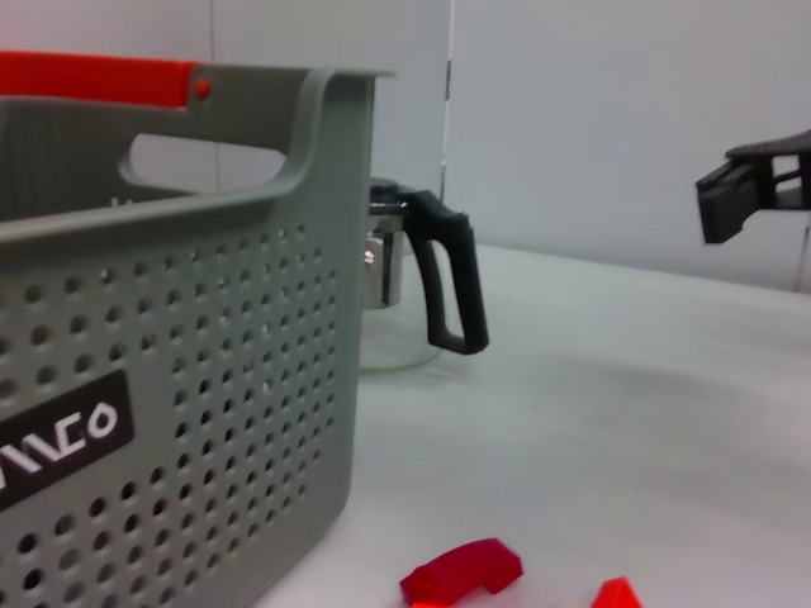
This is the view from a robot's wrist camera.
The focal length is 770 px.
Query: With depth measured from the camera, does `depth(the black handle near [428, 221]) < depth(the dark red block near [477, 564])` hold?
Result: No
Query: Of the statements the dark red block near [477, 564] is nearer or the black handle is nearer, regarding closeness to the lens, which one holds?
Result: The dark red block is nearer
